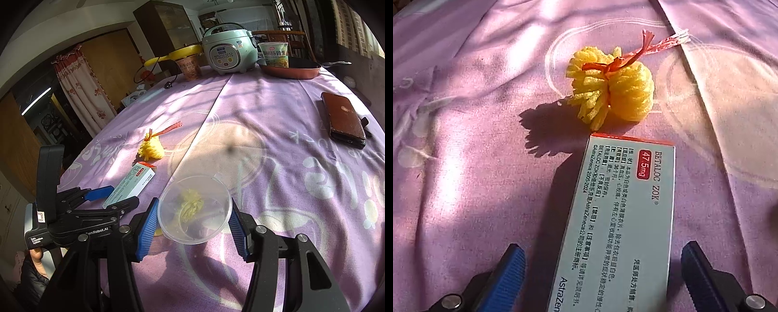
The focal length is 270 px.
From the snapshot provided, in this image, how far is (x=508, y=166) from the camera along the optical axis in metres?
0.156

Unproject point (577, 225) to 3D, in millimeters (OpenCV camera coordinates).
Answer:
(-4, 30, 115)

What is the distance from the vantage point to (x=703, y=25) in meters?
0.257

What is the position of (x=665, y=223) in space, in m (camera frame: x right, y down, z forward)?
(0.035, 0.029, 0.113)

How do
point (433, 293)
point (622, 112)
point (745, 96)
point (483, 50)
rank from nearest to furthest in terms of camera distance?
point (433, 293)
point (622, 112)
point (745, 96)
point (483, 50)

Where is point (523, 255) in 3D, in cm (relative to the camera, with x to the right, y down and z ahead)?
(-2.9, 4.5, 11.7)

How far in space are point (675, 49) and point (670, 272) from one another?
0.632 ft

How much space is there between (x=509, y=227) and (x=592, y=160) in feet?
0.177

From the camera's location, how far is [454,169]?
0.512 ft

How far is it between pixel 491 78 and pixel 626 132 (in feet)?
0.408

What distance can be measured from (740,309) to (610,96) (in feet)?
0.410

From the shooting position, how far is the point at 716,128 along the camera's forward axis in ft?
0.534

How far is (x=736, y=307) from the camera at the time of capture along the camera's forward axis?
63 mm

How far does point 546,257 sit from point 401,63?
29.9 cm

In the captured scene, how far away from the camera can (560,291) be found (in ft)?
0.330

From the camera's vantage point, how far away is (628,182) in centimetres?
12.6

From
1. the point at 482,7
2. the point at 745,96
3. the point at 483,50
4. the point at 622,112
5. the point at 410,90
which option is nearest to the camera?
the point at 622,112

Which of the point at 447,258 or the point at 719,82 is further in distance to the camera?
the point at 719,82

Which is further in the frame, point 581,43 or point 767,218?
point 581,43

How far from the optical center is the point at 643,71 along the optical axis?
0.485ft

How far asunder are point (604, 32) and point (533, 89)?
4.12 inches

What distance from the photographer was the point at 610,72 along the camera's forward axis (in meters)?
0.149

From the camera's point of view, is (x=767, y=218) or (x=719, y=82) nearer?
(x=767, y=218)
